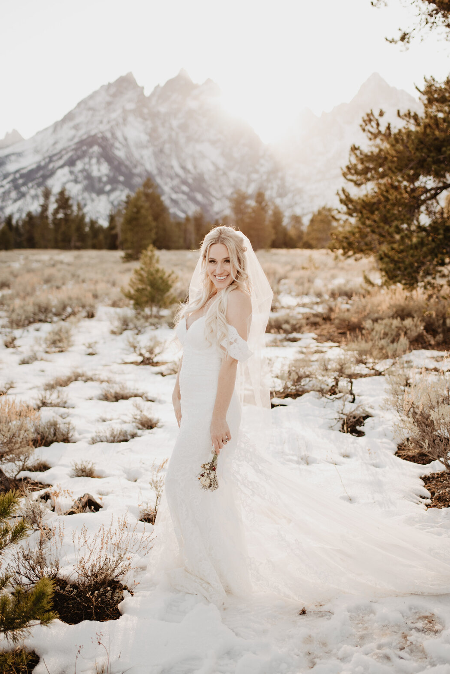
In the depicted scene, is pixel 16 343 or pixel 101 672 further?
pixel 16 343

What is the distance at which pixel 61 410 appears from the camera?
5395 mm

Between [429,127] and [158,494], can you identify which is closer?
[158,494]

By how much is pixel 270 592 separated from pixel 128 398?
13.1 feet

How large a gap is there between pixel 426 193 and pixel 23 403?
7635mm

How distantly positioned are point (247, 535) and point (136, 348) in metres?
5.95

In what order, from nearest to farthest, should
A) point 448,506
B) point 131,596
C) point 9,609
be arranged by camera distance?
point 9,609 → point 131,596 → point 448,506

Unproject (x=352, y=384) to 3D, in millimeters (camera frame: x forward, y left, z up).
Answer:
(5701, -1844, -678)

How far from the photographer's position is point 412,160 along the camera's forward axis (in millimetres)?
6893

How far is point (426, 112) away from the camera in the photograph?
22.4 ft

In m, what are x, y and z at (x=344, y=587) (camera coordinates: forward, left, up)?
(2.47, -0.74, -1.56)

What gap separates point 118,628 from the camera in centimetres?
226

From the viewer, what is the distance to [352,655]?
2054 millimetres

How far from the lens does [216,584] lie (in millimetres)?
2468

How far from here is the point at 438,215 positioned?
790cm

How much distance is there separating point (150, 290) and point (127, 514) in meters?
8.01

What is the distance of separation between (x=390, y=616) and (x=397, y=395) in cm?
264

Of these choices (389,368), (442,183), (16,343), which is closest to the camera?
(389,368)

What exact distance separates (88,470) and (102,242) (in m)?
54.3

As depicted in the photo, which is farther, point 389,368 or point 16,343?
point 16,343

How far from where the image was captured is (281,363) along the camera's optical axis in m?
6.78

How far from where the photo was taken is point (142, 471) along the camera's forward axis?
13.2ft

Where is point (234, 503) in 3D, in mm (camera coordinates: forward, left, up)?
(2679, -67, -1133)
